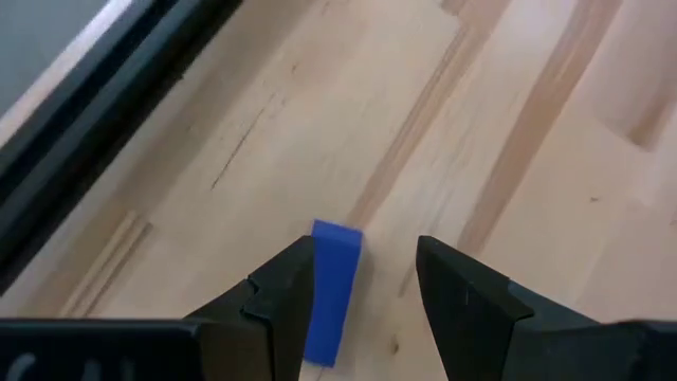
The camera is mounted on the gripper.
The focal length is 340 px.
How much should the hand move up or down, in its own frame, to line up with the small blue eraser at pixel (335, 277)?
=> 1.3 cm down
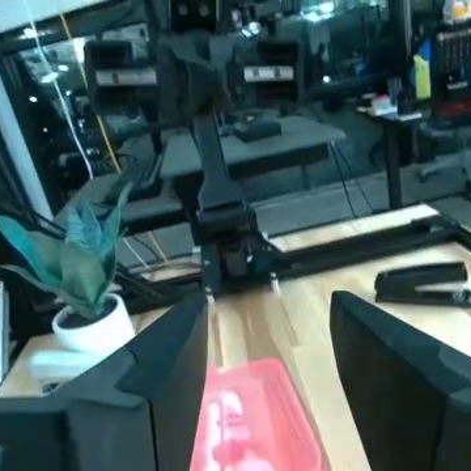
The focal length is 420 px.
How much should the hand move up or down, in its own frame, to line up with the case at pixel (246, 412)?
=> 27.5 cm down
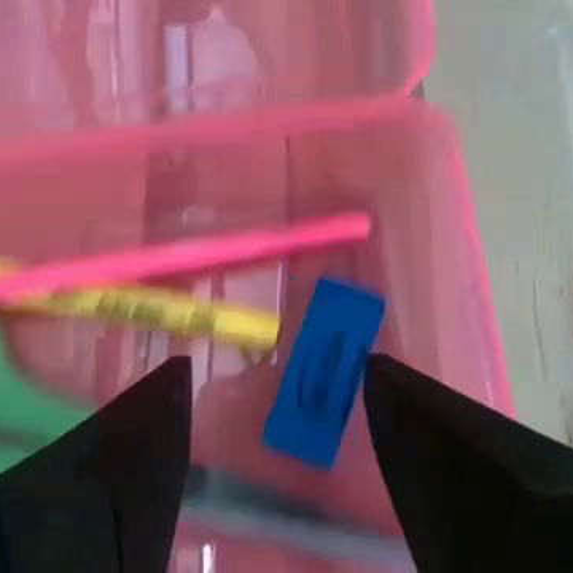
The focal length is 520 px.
How much should the hand move up or down, in its own frame, to line up with the pink case at pixel (452, 239)?
=> 1.7 cm up
